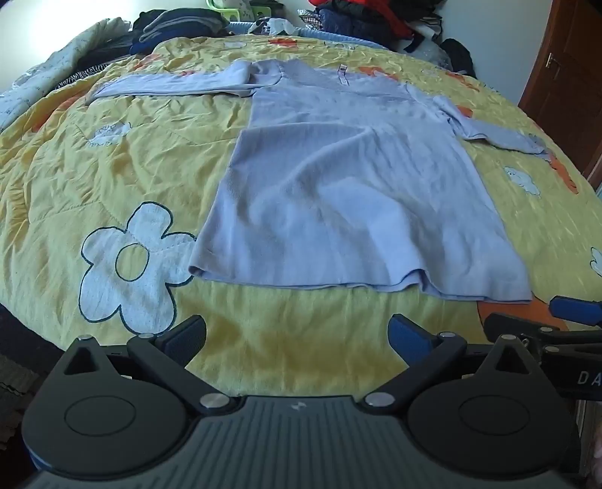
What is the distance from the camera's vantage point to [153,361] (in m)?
0.07

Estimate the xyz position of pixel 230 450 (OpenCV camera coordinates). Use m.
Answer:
(-0.013, 0.038, 0.043)

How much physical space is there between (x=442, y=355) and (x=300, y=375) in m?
0.10

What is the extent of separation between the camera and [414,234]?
18.7 cm

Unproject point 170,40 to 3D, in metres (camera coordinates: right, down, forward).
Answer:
(-0.347, -0.573, 0.553)

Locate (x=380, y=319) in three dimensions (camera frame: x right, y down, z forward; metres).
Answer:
(0.057, 0.047, 0.182)

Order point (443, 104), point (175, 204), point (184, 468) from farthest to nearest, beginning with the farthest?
point (443, 104) > point (175, 204) > point (184, 468)

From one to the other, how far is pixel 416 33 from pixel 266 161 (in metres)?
1.97

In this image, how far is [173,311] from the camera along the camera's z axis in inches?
6.73

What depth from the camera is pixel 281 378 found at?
15.5 cm

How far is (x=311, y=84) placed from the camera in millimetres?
407

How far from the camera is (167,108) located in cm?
32.8

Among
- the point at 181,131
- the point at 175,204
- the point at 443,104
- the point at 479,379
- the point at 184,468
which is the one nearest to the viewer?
the point at 184,468

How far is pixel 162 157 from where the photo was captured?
10.07 inches

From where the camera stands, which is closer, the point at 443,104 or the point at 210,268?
the point at 210,268

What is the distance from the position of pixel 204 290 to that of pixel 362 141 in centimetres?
22.7

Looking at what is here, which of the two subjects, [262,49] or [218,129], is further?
[262,49]

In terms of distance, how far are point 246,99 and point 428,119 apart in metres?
0.28

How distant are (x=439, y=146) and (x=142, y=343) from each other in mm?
380

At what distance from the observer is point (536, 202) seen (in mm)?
292

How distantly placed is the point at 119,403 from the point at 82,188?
0.880 feet

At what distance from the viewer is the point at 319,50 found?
0.62 metres
